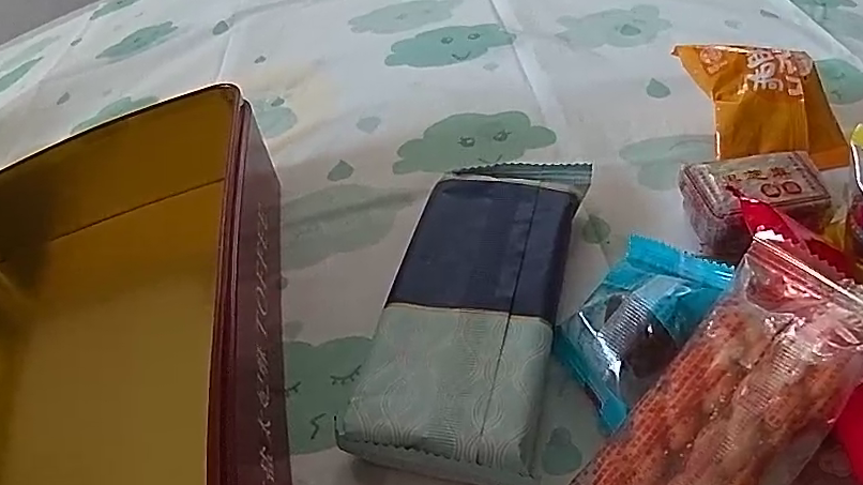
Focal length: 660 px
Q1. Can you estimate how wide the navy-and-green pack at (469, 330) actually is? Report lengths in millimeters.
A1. It's about 53 mm across.

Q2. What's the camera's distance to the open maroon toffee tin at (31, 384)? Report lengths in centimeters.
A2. Estimated at 21.9 cm.

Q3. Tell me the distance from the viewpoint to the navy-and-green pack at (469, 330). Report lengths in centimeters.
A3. The camera is 19.5 cm from the navy-and-green pack at (469, 330).

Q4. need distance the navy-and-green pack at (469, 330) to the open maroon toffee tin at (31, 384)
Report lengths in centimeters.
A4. They're about 18.7 cm apart.

